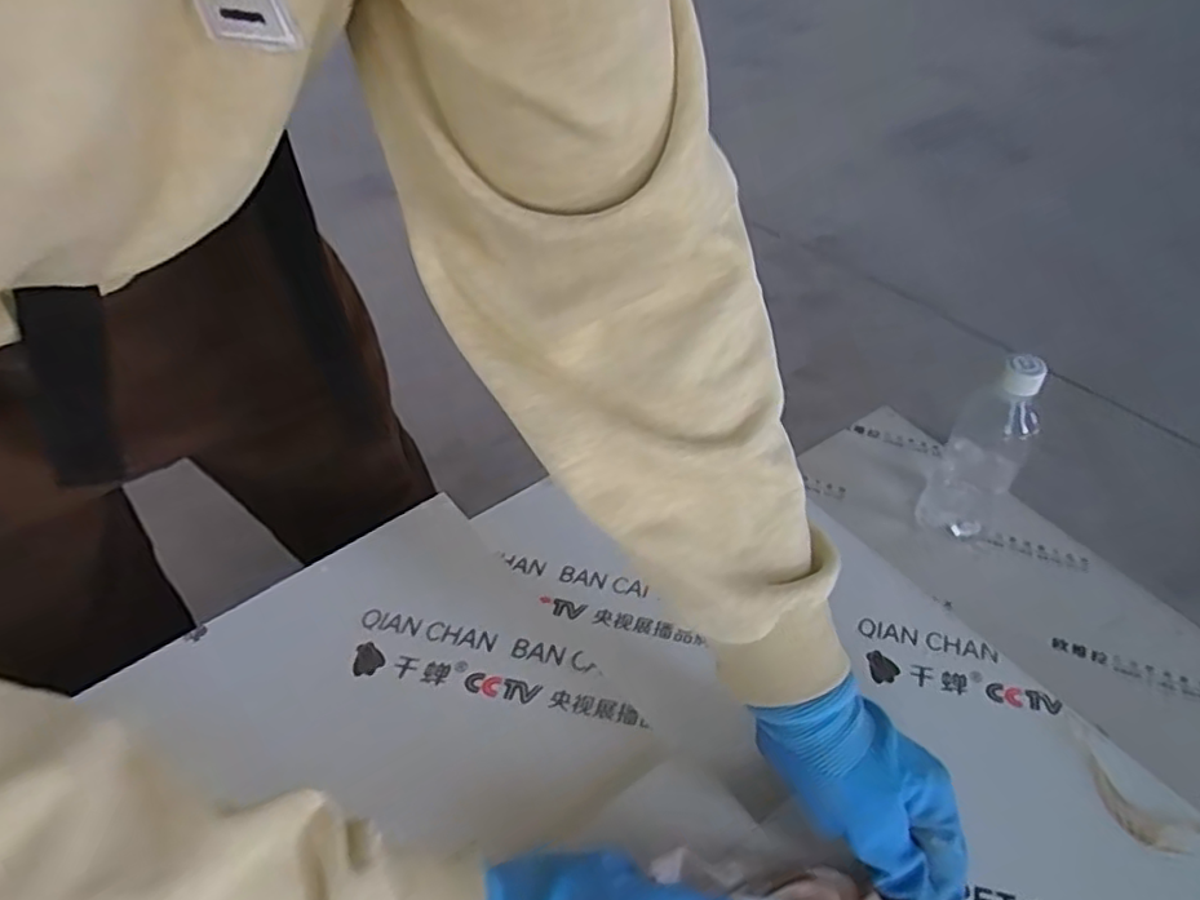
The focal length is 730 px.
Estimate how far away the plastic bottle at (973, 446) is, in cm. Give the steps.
Endpoints: (1035, 355), (947, 531)
Real span ≈ 16.2 cm
Apparent span = √((1035 - 947)² + (531 - 355)²) = 197 px
Distance from the camera = focal length × real span / apparent span = 730 × 16.2 / 197 = 60.0 cm
